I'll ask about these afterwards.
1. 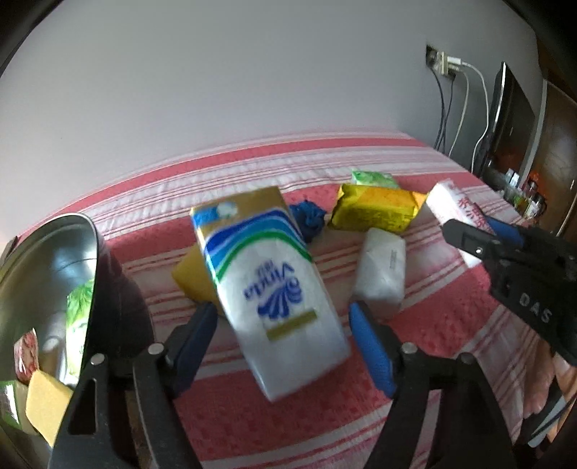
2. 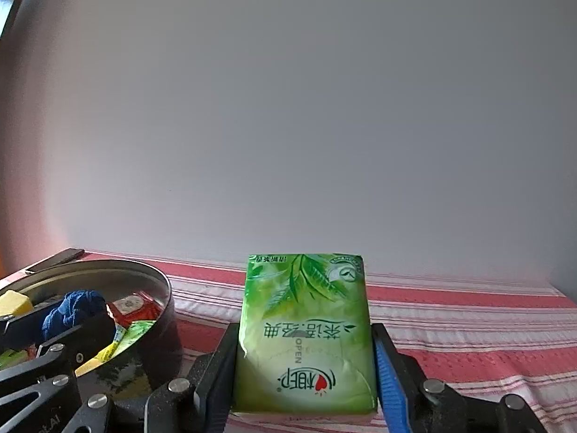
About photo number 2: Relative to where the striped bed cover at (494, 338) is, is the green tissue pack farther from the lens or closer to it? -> closer
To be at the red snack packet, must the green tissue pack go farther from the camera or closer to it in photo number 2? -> farther
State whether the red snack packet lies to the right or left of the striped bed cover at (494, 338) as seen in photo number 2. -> left
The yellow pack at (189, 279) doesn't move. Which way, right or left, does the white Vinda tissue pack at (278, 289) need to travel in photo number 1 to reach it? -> left
